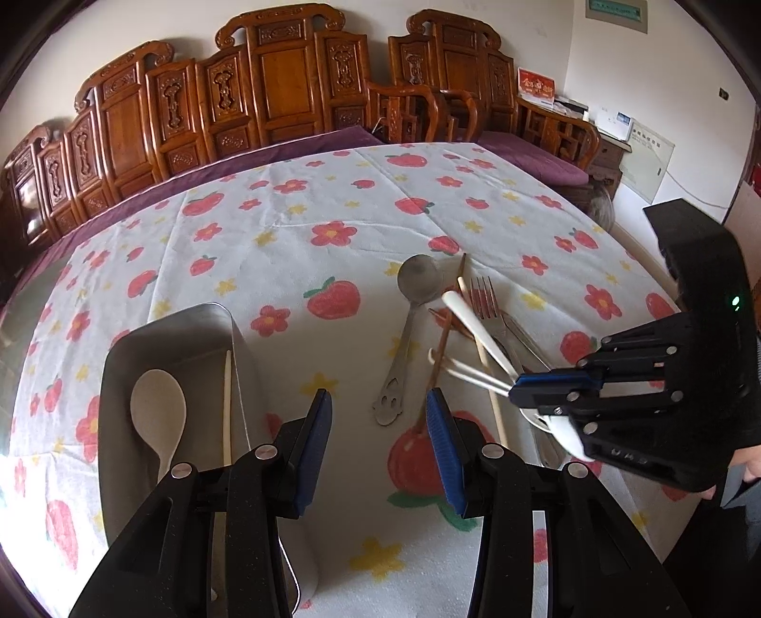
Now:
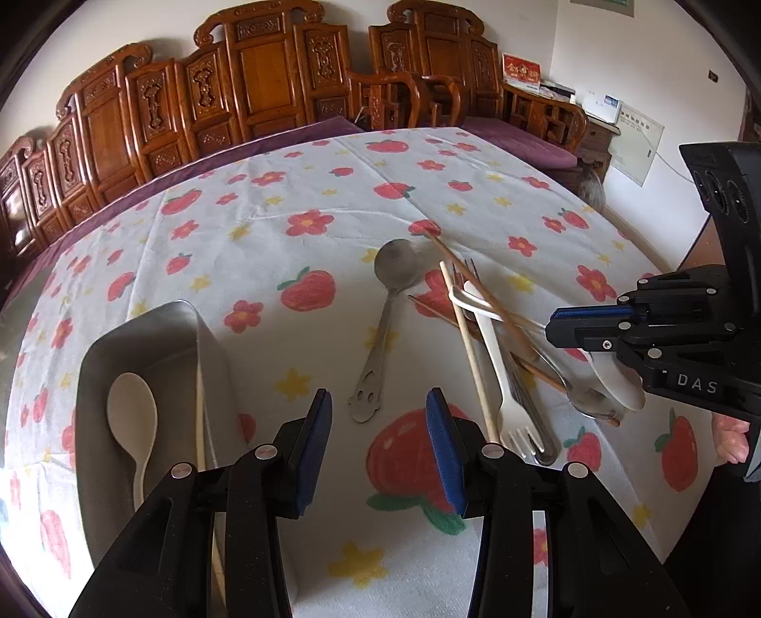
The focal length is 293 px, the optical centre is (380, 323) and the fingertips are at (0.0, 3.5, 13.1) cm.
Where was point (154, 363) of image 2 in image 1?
[180, 361]
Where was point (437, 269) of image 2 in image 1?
[455, 285]
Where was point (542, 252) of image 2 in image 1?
[553, 271]
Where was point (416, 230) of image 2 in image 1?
[436, 246]
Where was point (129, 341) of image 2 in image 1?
[157, 339]
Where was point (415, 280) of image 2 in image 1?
[435, 294]
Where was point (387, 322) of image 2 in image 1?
[409, 333]
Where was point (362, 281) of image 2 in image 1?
[385, 293]
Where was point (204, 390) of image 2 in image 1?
[232, 390]
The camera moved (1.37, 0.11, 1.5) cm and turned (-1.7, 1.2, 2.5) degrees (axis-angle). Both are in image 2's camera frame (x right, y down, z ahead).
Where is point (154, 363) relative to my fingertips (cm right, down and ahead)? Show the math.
In image 1: (180, 361)
Lens distortion: too large to triangulate
Estimated depth ≈ 18.9 cm
Right of the camera ≈ -18.8 cm
Down from the camera ≈ 3.3 cm
Offset = (right, down, depth) − fingertips = (-18.8, 3.3, 18.9) − (0.0, 3.5, 13.1) = (-18.8, -0.2, 5.8) cm
Is that point where the fingertips would close? no
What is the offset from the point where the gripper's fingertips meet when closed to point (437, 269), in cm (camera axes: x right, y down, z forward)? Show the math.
In image 1: (455, 285)
Lens distortion: too large to triangulate
Estimated depth ≈ 26.3 cm
Right of the camera ≈ 5.3 cm
Down from the camera ≈ -5.0 cm
Offset = (right, down, depth) − fingertips = (5.3, -5.0, 26.3) − (0.0, 3.5, 13.1) = (5.3, -8.5, 13.2) cm
Is that point where the fingertips would close? no
